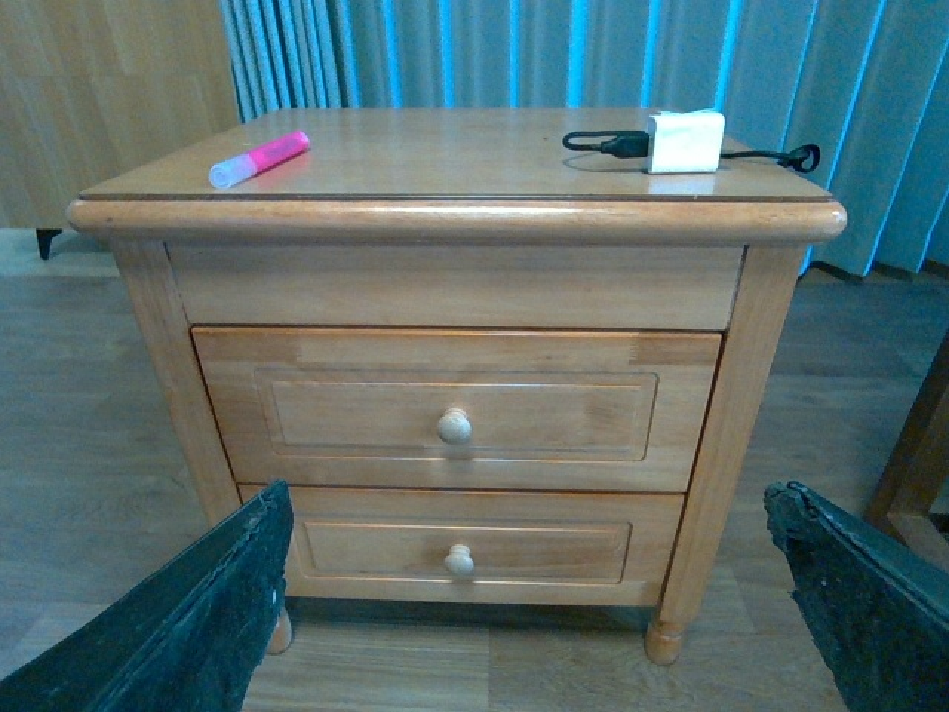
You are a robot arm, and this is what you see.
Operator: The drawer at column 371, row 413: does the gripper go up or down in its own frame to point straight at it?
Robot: Down.
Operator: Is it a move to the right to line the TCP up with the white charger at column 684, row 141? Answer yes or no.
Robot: Yes.
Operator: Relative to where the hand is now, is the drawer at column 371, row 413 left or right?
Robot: Left.
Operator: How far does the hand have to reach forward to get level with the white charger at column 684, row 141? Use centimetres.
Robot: ~34.0 cm.
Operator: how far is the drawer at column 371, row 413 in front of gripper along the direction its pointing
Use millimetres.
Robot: ~295 mm.
